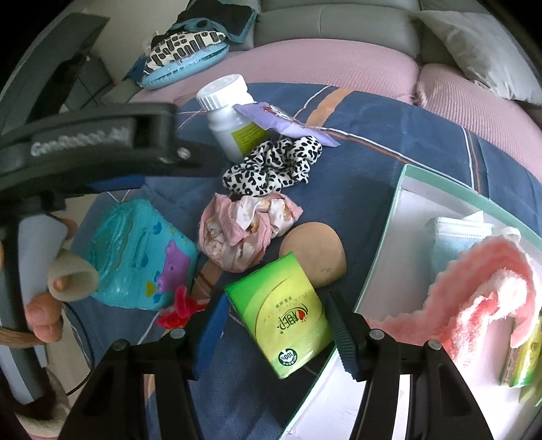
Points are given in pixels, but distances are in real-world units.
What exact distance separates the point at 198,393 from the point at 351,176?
0.233 m

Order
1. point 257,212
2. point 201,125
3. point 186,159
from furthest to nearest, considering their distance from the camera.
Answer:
point 201,125, point 257,212, point 186,159

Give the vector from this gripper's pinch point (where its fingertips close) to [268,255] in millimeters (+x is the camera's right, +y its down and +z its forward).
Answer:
(-6, -23, 38)

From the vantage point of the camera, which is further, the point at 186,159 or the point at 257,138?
the point at 257,138

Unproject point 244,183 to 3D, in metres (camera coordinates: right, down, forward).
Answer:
(-0.025, -0.045, 0.165)

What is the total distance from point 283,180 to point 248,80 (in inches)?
15.58

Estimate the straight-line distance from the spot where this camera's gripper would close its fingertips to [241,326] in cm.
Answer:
4.3

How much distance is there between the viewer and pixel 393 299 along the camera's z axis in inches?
4.91

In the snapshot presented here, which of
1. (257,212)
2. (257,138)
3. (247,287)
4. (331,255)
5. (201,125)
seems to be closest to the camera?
(247,287)

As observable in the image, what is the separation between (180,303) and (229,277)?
0.049m

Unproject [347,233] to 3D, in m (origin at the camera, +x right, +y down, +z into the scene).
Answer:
(0.057, -0.004, 0.157)

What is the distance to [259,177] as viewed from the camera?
166 millimetres

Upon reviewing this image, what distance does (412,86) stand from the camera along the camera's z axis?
30.2 centimetres

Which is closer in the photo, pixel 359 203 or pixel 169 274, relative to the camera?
pixel 169 274

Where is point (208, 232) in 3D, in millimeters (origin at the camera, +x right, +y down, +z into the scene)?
(-58, -6, 175)

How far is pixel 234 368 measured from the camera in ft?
0.432

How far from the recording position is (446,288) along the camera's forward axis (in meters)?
0.089

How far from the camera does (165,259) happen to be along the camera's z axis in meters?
0.137

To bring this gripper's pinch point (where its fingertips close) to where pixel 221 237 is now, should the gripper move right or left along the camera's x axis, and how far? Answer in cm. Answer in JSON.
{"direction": "left", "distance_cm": 4.4}

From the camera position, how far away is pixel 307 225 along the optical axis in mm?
153

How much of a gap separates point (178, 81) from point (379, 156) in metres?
0.894

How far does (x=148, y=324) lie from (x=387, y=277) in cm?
21.5

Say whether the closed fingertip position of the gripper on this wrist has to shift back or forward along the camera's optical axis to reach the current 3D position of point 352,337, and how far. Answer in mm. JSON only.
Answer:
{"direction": "back", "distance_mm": 56}

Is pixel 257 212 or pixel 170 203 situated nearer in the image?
pixel 257 212

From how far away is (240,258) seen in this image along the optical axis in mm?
152

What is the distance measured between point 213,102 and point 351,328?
200mm

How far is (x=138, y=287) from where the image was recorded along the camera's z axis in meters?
0.112
